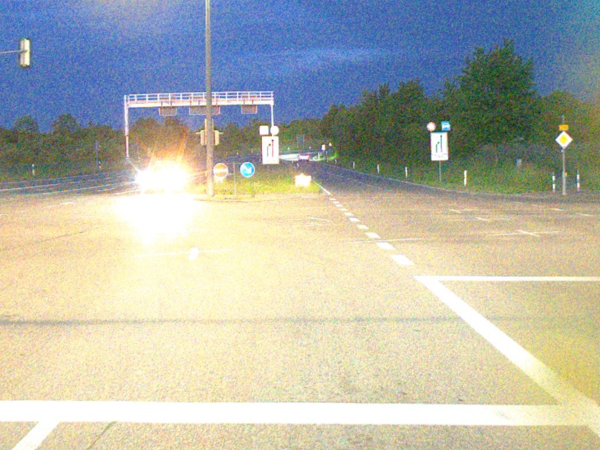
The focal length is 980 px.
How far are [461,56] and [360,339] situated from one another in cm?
6624

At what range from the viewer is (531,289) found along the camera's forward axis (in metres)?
12.4

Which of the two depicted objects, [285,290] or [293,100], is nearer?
[285,290]

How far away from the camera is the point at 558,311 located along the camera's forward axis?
1054 centimetres

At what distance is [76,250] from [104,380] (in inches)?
448

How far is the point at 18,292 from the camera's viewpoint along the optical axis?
39.2ft

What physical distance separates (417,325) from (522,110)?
6112 centimetres

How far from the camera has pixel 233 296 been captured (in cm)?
1167

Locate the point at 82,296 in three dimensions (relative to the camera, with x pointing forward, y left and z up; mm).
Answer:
(11658, 2572, -806)

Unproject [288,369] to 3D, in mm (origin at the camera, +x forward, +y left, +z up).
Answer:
(7501, 83, -1044)

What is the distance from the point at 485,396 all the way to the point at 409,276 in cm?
710

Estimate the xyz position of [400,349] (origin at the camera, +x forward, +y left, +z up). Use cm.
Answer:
(831, -85, -100)

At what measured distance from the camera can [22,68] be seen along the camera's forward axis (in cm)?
4344

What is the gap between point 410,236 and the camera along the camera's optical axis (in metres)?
21.6

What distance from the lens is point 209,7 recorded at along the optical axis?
4337 cm

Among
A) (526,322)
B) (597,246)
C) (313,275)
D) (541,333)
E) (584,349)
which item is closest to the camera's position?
(584,349)

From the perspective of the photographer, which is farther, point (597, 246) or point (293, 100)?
point (293, 100)

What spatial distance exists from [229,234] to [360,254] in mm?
5751

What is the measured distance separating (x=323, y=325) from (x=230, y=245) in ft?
32.1

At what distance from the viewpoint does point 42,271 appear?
1426cm

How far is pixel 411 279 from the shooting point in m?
13.3

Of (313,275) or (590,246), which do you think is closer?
(313,275)

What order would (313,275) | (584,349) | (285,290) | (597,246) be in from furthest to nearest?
(597,246) → (313,275) → (285,290) → (584,349)
